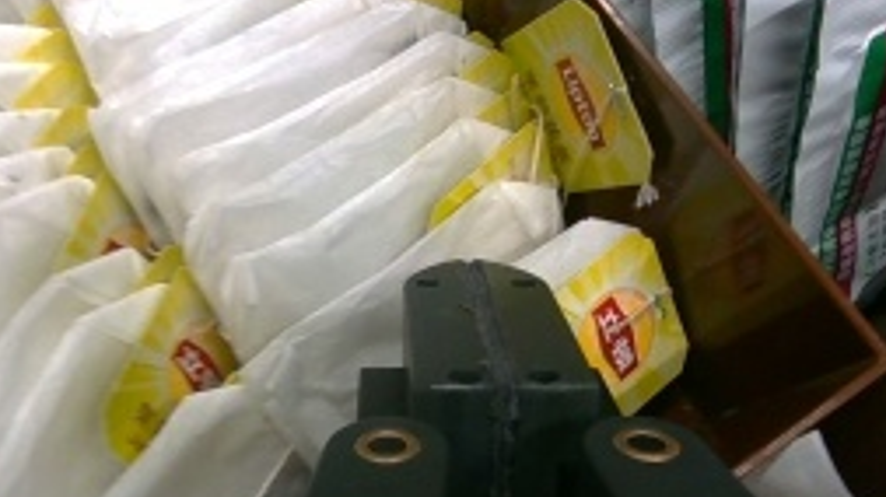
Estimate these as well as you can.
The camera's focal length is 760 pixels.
The physical length of the small yellow-tagged packet @ [562, 57] comes to roughly 2.8 centimetres.
The camera sees the small yellow-tagged packet @ [562, 57] at a depth of 11.5 centimetres.
